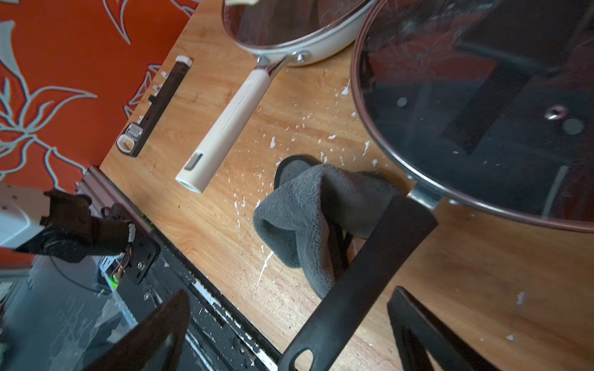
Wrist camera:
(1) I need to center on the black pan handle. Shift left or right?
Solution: right
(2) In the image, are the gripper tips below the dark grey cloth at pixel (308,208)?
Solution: yes
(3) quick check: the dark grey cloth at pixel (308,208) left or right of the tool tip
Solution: right
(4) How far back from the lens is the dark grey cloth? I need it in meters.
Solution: 0.18 meters
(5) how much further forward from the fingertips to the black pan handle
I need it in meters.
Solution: 0.04 meters
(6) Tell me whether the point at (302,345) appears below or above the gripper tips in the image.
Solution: below
